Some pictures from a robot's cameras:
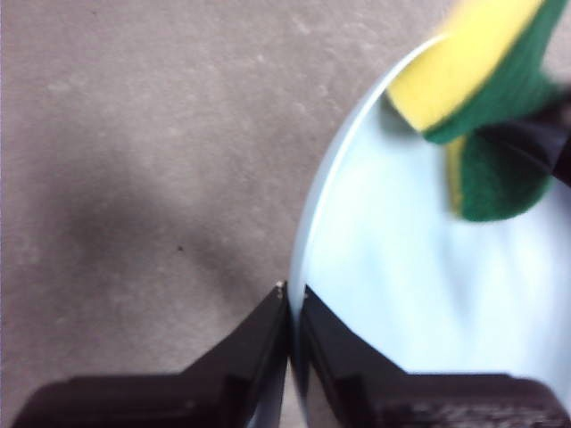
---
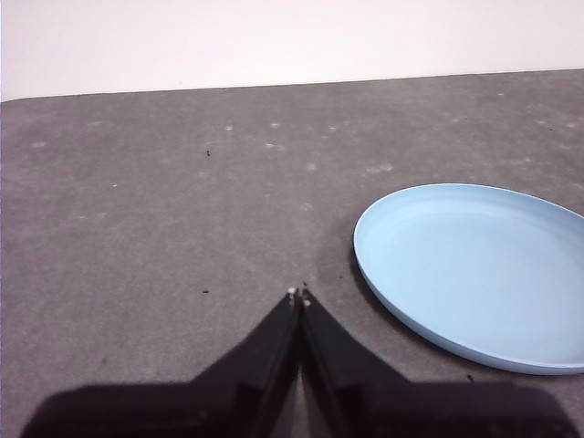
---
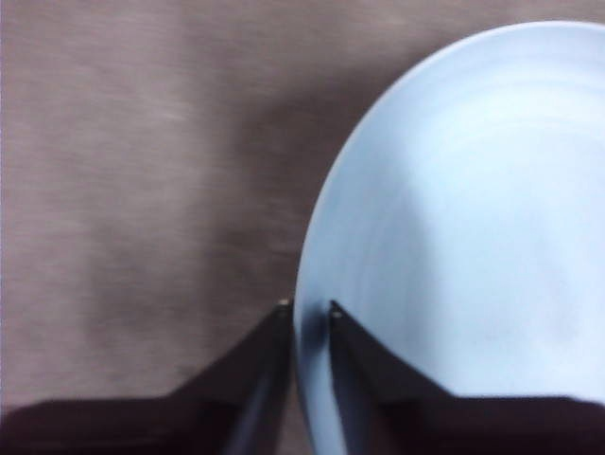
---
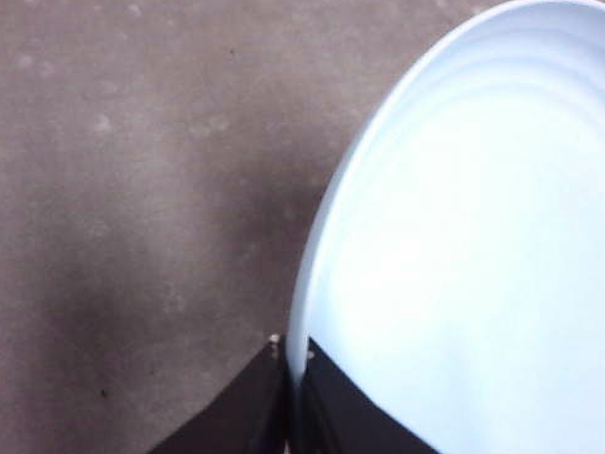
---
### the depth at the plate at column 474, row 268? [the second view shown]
Depth: 0.320 meters.

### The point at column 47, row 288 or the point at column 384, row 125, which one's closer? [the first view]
Going with the point at column 384, row 125.

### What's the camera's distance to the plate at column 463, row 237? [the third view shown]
About 0.169 meters.

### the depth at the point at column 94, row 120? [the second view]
About 0.589 meters.

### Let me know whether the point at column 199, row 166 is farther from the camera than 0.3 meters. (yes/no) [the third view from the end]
Yes.

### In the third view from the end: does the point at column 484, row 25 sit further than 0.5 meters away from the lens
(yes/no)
Yes.

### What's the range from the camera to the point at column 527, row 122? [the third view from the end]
It's roughly 0.596 meters from the lens.

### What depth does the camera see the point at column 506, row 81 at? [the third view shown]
The point at column 506, row 81 sits about 0.164 meters away.

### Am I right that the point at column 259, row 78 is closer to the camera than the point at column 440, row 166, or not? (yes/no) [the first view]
No.

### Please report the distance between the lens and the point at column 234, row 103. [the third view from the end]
The camera is 0.661 meters from the point at column 234, row 103.

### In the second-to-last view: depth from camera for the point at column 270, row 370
Estimated at 0.095 meters.

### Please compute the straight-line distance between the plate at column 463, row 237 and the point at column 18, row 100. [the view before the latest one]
About 0.216 meters apart.

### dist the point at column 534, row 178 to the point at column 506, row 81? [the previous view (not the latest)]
Around 0.040 meters.

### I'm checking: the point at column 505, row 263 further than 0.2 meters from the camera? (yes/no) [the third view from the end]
Yes.

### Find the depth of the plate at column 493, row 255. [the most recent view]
I'd say 0.182 meters.

